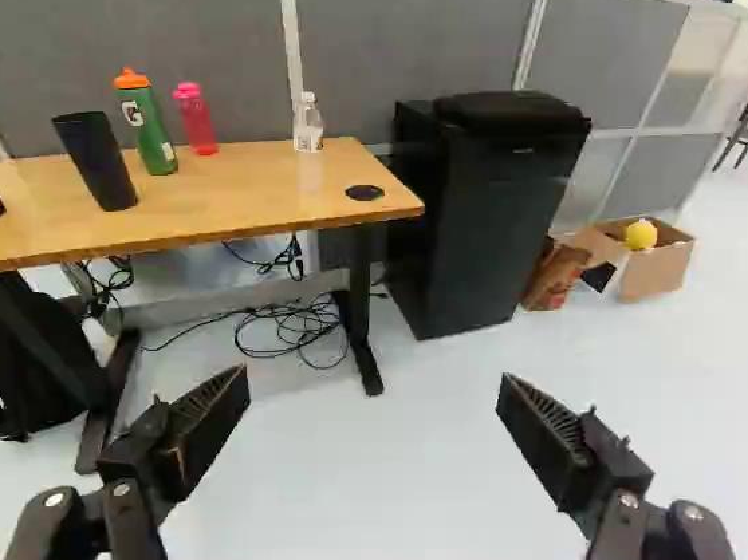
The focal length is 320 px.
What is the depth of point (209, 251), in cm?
130.8
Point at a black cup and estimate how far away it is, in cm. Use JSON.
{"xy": [85, 131], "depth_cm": 55.3}
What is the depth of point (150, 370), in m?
1.194
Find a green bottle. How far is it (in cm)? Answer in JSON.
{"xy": [141, 111], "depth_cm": 71.6}
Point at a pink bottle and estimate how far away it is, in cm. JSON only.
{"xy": [192, 105], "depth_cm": 84.9}
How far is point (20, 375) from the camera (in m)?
0.862
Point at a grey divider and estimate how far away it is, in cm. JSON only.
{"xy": [389, 36], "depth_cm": 102.7}
